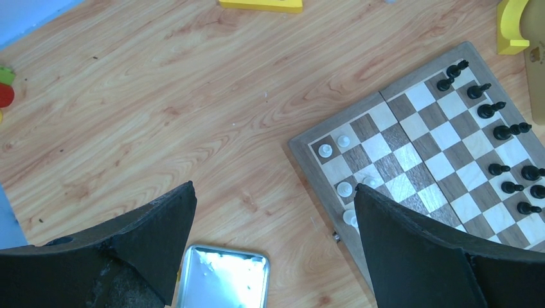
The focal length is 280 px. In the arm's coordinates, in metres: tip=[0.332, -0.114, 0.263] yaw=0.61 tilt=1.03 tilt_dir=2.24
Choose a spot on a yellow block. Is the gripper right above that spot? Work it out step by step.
Yellow block: at (513, 44)
Going straight down, the gripper lands at: (292, 193)
Gap right in the picture ~ 0.298 m
Gap up in the picture ~ 0.202 m
Picture right, in the arm's axes = (cos(yaw), sin(yaw)) = (cos(0.61), sin(0.61)) = (0.820, 0.573)
Picture up, in the arm's axes = (-sin(yaw), cos(yaw)) = (-0.573, 0.820)
Move = gap right * picture right + gap up * picture up = 0.298 * (0.820, 0.573) + 0.202 * (-0.573, 0.820) = (0.129, 0.336) m
New position = tip + move = (0.332, -0.114) + (0.129, 0.336) = (0.461, 0.222) m
Length of the move = sqrt(0.129**2 + 0.336**2) = 0.360 m
Lined up (within 0.02 m)? 0.360 >= 0.02, so no
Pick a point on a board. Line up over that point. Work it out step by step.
Board: at (425, 147)
Going straight down, the gripper lands at: (292, 193)
Gap right in the picture ~ 0.175 m
Gap up in the picture ~ 0.062 m
Picture right, in the arm's axes = (cos(yaw), sin(yaw)) = (cos(0.61), sin(0.61)) = (0.820, 0.573)
Picture up, in the arm's axes = (-sin(yaw), cos(yaw)) = (-0.573, 0.820)
Move = gap right * picture right + gap up * picture up = 0.175 * (0.820, 0.573) + 0.062 * (-0.573, 0.820) = (0.108, 0.151) m
New position = tip + move = (0.332, -0.114) + (0.108, 0.151) = (0.440, 0.037) m
Length of the move = sqrt(0.108**2 + 0.151**2) = 0.186 m
Lined up before moving (within 0.02 m)? 0.186 >= 0.02, so no
